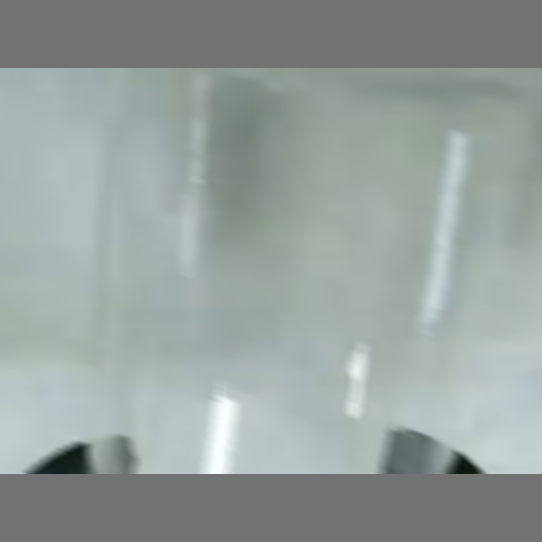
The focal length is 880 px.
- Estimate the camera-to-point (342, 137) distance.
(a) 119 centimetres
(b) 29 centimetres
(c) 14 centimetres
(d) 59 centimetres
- c
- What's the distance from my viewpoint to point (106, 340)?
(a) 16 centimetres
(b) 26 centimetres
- a
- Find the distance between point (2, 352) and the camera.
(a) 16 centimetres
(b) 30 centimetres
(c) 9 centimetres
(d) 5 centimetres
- a
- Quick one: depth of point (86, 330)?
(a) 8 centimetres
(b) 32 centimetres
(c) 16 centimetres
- c
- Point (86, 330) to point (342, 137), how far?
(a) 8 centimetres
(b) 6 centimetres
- b
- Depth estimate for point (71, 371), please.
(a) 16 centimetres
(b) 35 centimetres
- a
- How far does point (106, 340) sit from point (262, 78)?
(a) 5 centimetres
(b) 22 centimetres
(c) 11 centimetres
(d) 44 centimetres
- a
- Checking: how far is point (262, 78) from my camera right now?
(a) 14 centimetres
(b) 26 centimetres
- a
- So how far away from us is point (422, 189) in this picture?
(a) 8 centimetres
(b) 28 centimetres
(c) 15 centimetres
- c
